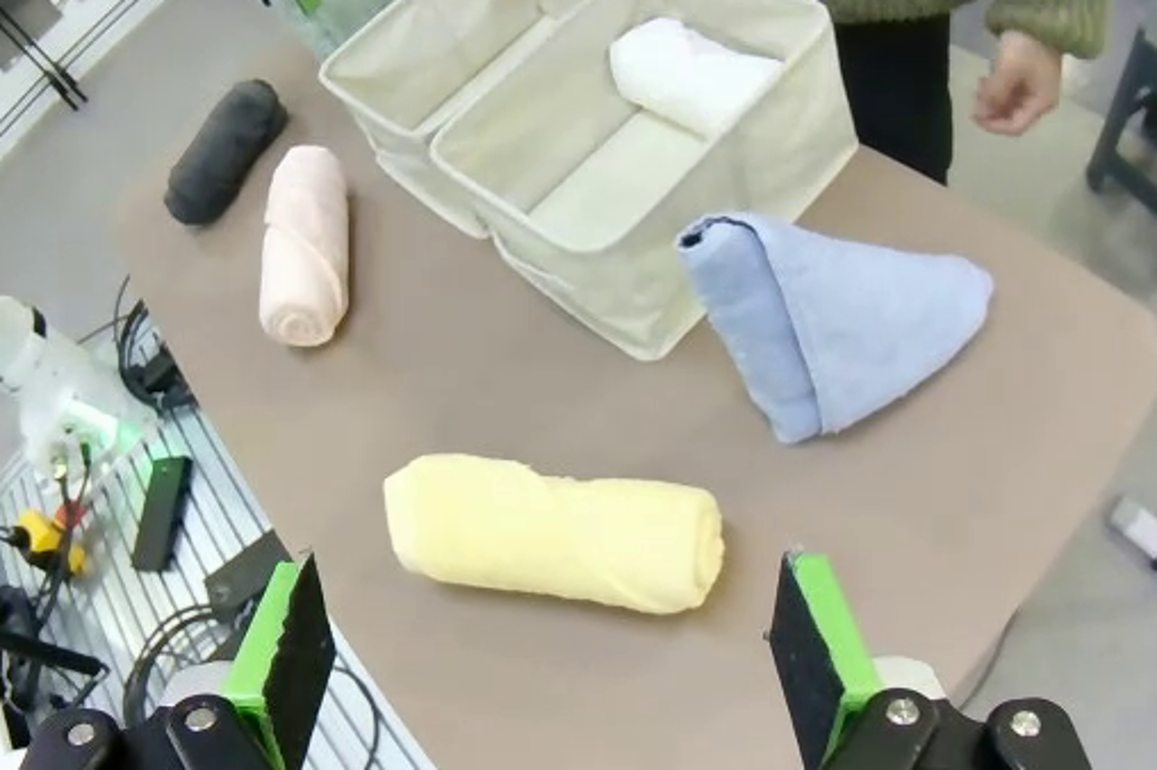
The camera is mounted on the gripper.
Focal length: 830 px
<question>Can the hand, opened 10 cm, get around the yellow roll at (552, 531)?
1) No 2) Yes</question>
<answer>2</answer>
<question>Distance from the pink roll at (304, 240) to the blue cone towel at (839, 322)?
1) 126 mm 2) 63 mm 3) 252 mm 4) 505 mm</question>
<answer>4</answer>
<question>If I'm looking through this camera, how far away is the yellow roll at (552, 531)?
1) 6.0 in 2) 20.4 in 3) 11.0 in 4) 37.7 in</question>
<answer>2</answer>
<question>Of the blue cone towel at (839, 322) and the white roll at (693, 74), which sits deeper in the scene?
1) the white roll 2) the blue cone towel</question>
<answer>1</answer>
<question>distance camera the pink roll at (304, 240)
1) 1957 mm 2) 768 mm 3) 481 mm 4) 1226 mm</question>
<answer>2</answer>
